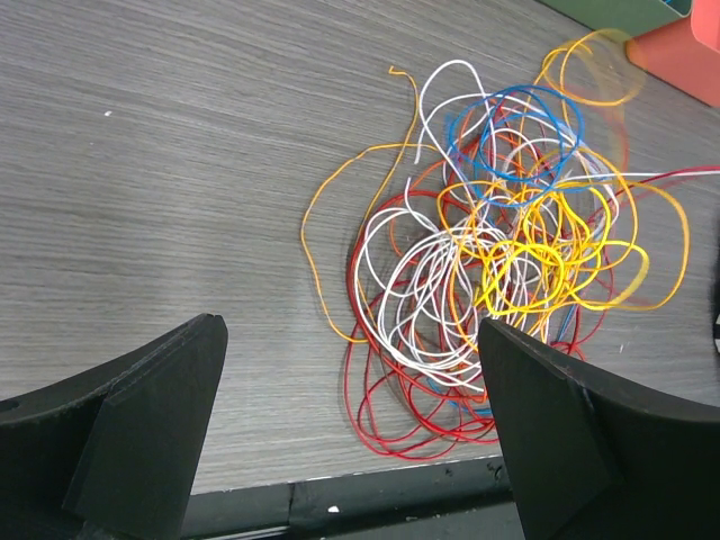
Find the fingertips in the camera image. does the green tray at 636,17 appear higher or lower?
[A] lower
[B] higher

B

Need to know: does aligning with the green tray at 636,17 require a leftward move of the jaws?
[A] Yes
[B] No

B

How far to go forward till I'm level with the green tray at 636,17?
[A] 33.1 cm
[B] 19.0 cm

A

